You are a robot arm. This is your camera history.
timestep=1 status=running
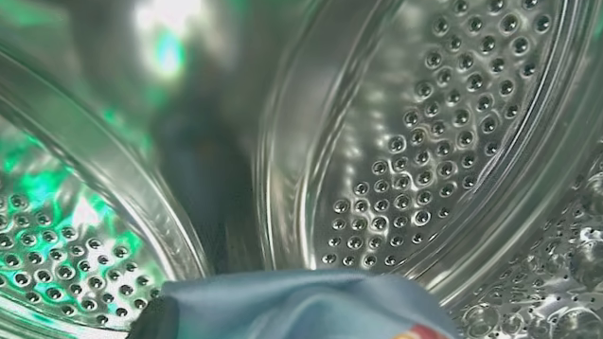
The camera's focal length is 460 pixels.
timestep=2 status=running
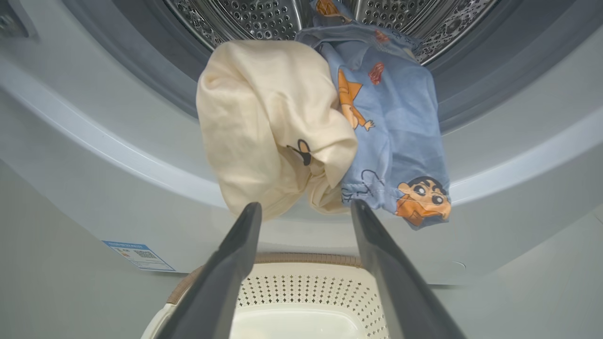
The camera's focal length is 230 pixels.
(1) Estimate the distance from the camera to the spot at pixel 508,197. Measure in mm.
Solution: 167 millimeters.
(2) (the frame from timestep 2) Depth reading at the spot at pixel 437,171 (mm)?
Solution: 117 millimeters.
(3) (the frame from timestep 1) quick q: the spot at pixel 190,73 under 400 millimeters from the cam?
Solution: Yep.
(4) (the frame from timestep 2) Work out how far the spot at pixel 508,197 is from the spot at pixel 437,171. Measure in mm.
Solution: 100 millimeters.
